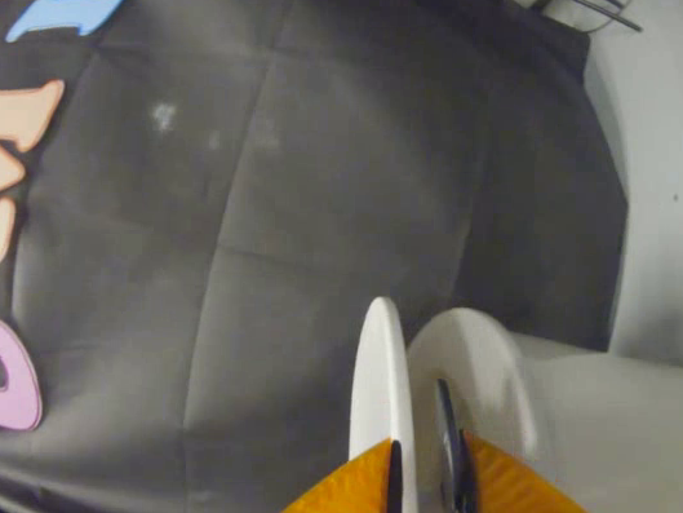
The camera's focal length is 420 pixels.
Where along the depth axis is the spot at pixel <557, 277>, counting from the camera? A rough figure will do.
65 centimeters.
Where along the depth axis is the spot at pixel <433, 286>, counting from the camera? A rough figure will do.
64 centimeters.
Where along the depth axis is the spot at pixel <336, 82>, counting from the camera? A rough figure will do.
64 centimeters.
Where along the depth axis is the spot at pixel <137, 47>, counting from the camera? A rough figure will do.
64 centimeters.
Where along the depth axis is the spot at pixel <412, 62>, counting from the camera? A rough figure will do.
66 centimeters.
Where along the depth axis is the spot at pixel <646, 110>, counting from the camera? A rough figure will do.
61 centimeters.
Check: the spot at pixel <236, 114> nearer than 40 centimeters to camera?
No.
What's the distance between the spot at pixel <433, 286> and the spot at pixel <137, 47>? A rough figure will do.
74 centimeters.
